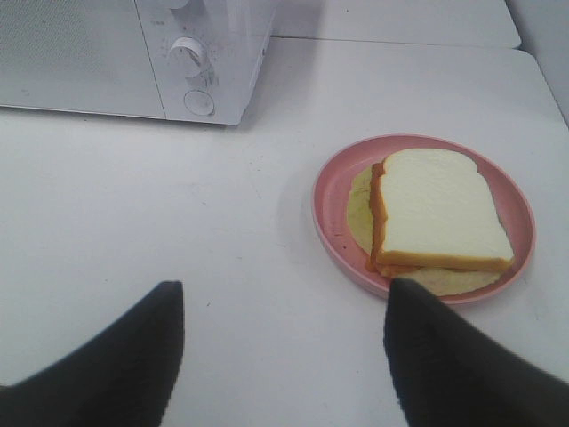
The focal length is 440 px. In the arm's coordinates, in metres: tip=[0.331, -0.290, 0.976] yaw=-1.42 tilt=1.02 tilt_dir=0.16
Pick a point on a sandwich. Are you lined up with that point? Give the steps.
Sandwich: at (440, 218)
Where the gripper would land if it went straight down: below the image
Gap right in the image ≈ 0.141 m
Gap up in the image ≈ 0.173 m
Image right, in the arm's axes = (cos(yaw), sin(yaw)) = (cos(-1.42), sin(-1.42)) = (0.150, -0.989)
Image up, in the arm's axes = (-sin(yaw), cos(yaw)) = (0.989, 0.150)
Move = gap right × image right + gap up × image up = 0.141 × (0.150, -0.989) + 0.173 × (0.989, 0.150) = (0.192, -0.113) m
Target = tip + move = (0.331, -0.290) + (0.192, -0.113) = (0.523, -0.403) m
Distance to move = √(0.192² + (-0.113)²) = 0.223 m
Lined up (within 0.02 m)? 0.223 ≥ 0.02, so no
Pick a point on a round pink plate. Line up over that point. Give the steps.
Round pink plate: at (520, 209)
Where the gripper would land if it went straight down: below the image
Gap right in the image ≈ 0.233 m
Gap up in the image ≈ 0.204 m
Image right, in the arm's axes = (cos(yaw), sin(yaw)) = (cos(-1.42), sin(-1.42)) = (0.150, -0.989)
Image up, in the arm's axes = (-sin(yaw), cos(yaw)) = (0.989, 0.150)
Move = gap right × image right + gap up × image up = 0.233 × (0.150, -0.989) + 0.204 × (0.989, 0.150) = (0.237, -0.200) m
Target = tip + move = (0.331, -0.290) + (0.237, -0.200) = (0.568, -0.490) m
Distance to move = √(0.237² + (-0.200)²) = 0.310 m
Already lined up (within 0.02 m)? 0.310 ≥ 0.02, so no
